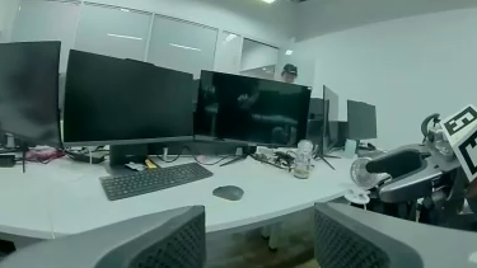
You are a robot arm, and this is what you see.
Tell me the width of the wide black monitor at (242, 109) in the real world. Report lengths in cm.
33.9cm

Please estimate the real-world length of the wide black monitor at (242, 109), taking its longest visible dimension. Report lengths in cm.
60.2cm

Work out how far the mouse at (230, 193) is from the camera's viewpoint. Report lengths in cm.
62.5cm

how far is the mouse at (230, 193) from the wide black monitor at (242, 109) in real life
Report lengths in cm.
46.7cm

